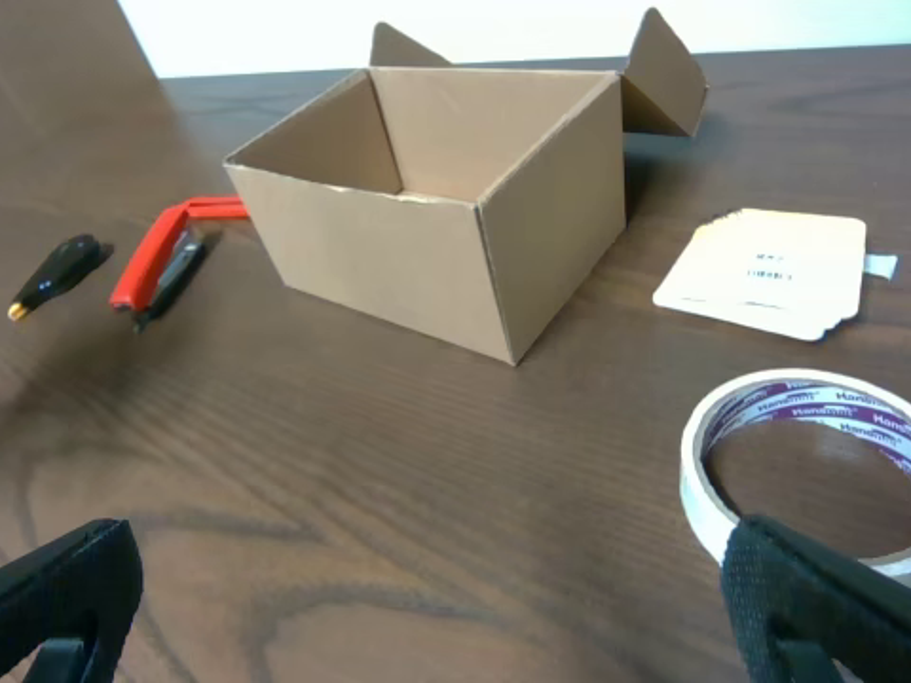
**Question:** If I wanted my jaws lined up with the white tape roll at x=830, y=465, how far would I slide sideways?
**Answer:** About 6.3 inches right, I think.

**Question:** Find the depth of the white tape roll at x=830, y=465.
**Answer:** The camera is 9.6 inches from the white tape roll at x=830, y=465.

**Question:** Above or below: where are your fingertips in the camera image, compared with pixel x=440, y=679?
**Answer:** The fingertips appear above pixel x=440, y=679 in the camera image.

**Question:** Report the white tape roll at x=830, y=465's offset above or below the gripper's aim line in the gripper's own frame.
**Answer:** The up/down offset of the white tape roll at x=830, y=465 from the tool axis, in the end effector's frame, is 3.0 inches down.

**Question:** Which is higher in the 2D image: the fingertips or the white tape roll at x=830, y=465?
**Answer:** In the 2D image, the white tape roll at x=830, y=465 appears higher than the fingertips.

